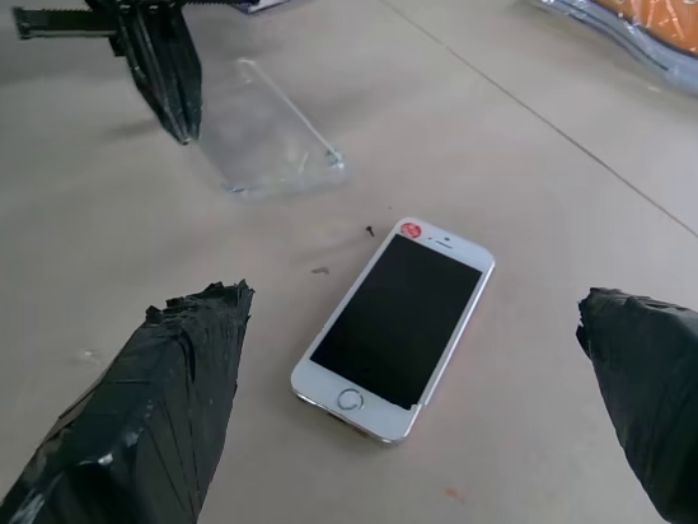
The distance separating the phone at (396,328) and the surface at (244,117) is roughly 177 mm.
The phone at (396,328) is at a depth of 225 mm.
The surface at (397,17) appears at a camera distance of 422 mm.
Along the camera's viewing axis, the surface at (571,207) is 287 mm out.
As far as I can tell, the surface at (473,246) is 261 mm from the camera.
The distance between the lens and the surface at (284,344) is 223 mm.
